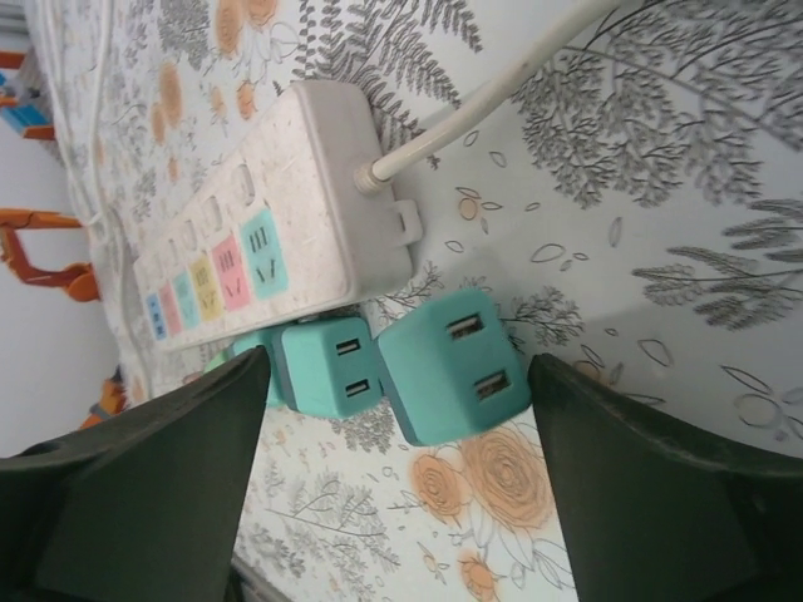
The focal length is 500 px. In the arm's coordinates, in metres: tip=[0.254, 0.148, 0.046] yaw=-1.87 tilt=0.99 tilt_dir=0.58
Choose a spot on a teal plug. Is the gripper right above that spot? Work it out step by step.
Teal plug: pixel (452, 364)
Going straight down, the gripper lands at: (398, 362)
Error right in the image ≈ 0.019 m
Error up in the image ≈ 0.005 m
Image right, in the arm's axes = (cos(yaw), sin(yaw)) = (cos(-1.87), sin(-1.87)) = (-0.295, -0.956)
Image up, in the arm's axes = (-sin(yaw), cos(yaw)) = (0.956, -0.295)
Move = error right × image right + error up × image up = 0.019 × (-0.295, -0.956) + 0.005 × (0.956, -0.295) = (-0.001, -0.020) m
New position = tip + move = (0.254, 0.148) + (-0.001, -0.020) = (0.253, 0.128) m
Length of the move = √((-0.001)² + (-0.020)²) = 0.02002 m
Lined up (within 0.02 m)? 0.02002 ≥ 0.02, so no
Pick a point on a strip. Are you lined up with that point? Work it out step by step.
Strip: pixel (276, 238)
Going straight down, the gripper lands at: (398, 362)
Error right in the image ≈ -0.077 m
Error up in the image ≈ 0.026 m
Image right, in the arm's axes = (cos(yaw), sin(yaw)) = (cos(-1.87), sin(-1.87)) = (-0.295, -0.956)
Image up, in the arm's axes = (-sin(yaw), cos(yaw)) = (0.956, -0.295)
Move = error right × image right + error up × image up = -0.077 × (-0.295, -0.956) + 0.026 × (0.956, -0.295) = (0.048, 0.066) m
New position = tip + move = (0.254, 0.148) + (0.048, 0.066) = (0.302, 0.214) m
Length of the move = √(0.048² + 0.066²) = 0.082 m
Lined up (within 0.02 m)? 0.082 ≥ 0.02, so no
